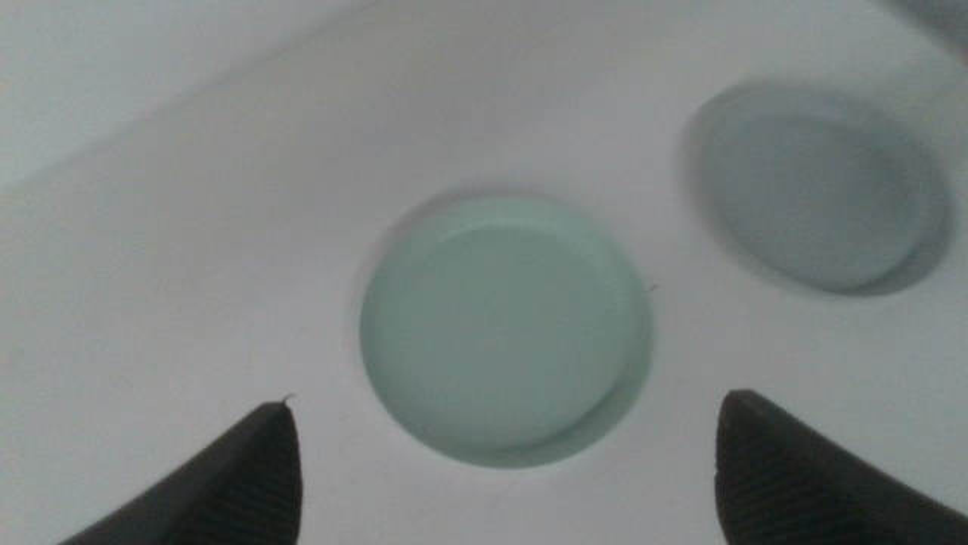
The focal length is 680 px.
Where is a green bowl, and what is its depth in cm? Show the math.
Location: (507, 336)
Edges: (359, 332), (652, 332)
Apparent size = 652 - 359 = 293 px
Physical size ≈ 18.9 cm
Distance from the camera = focal length · physical size / apparent size = 680 · 18.9 / 293 = 43.9 cm
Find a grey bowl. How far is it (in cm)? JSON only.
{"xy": [825, 180], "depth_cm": 52.3}
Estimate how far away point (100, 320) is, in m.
0.452
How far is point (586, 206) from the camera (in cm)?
50.7
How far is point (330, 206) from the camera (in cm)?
50.1
